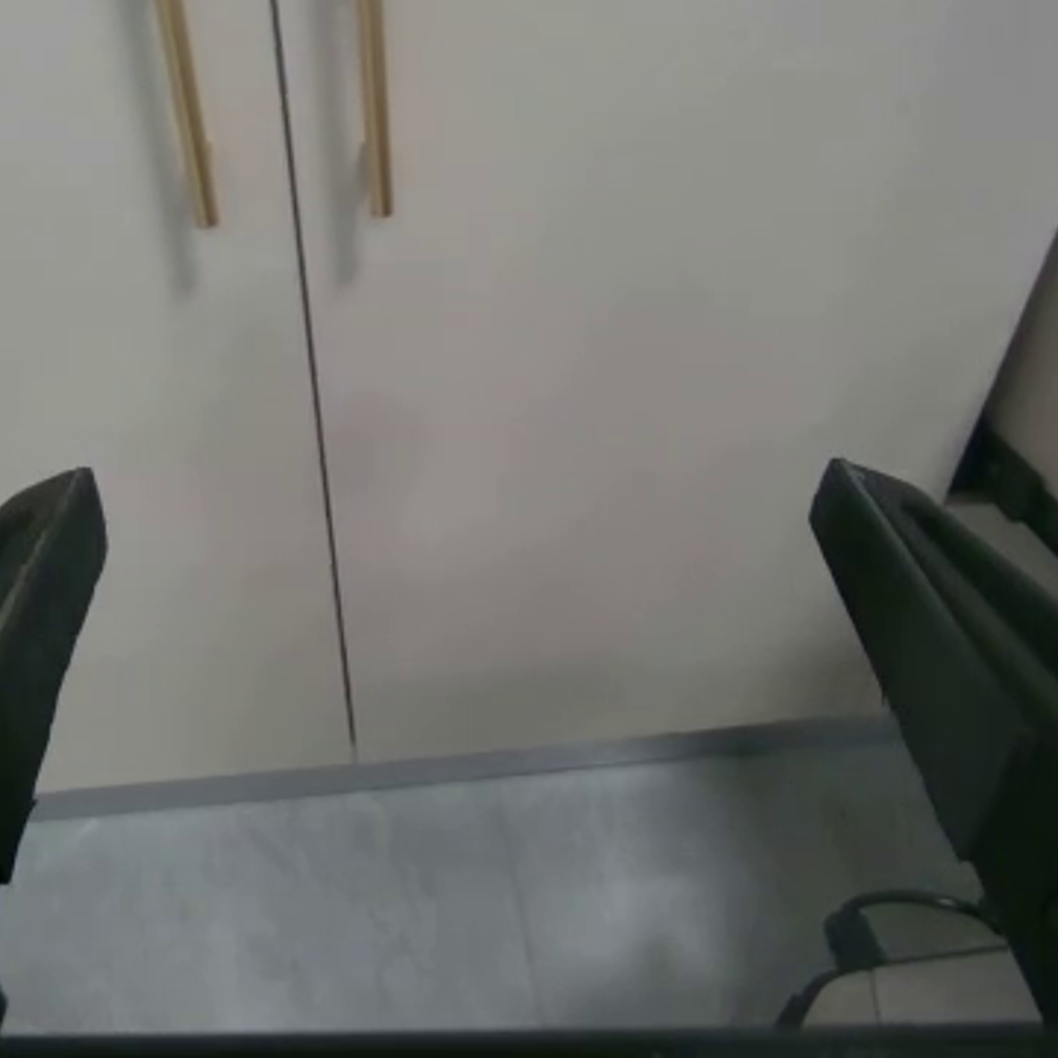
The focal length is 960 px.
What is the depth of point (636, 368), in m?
0.541
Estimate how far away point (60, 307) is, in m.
0.481
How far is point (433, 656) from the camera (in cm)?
68.1
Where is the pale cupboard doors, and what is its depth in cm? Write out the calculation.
Pixel: (636, 442)
Opposite edges: (324, 379), (988, 379)
Apparent size = 988 − 324 = 664 px
Actual size ≈ 39.6 cm
Distance = focal length × actual size / apparent size = 960 × 39.6 / 664 = 57.3 cm
